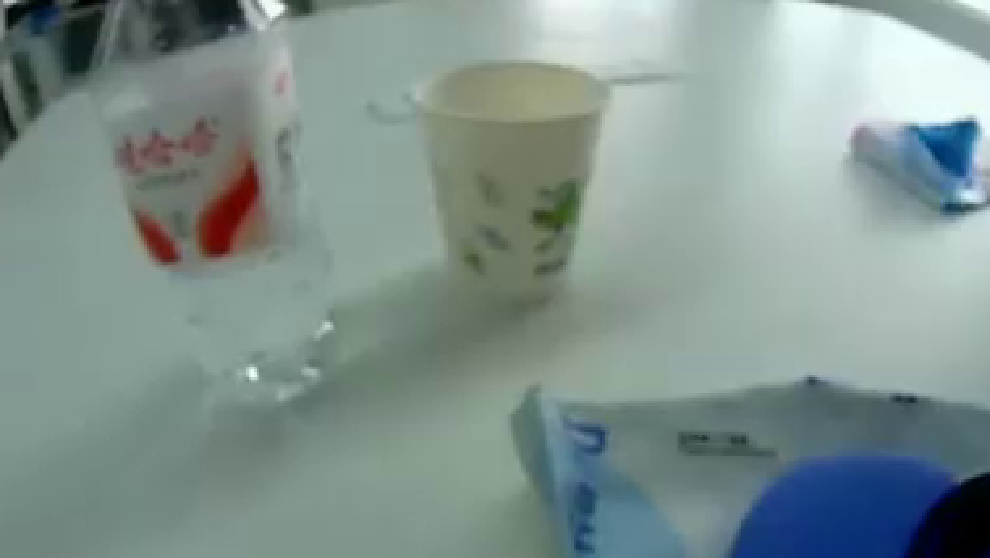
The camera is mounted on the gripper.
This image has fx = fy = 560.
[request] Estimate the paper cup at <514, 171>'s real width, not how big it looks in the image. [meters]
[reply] 0.057 m
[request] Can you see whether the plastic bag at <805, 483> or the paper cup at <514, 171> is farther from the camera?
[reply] The paper cup
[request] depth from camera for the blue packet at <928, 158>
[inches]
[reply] 12.6 in
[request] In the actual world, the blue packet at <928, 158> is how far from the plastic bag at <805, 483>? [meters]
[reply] 0.309 m
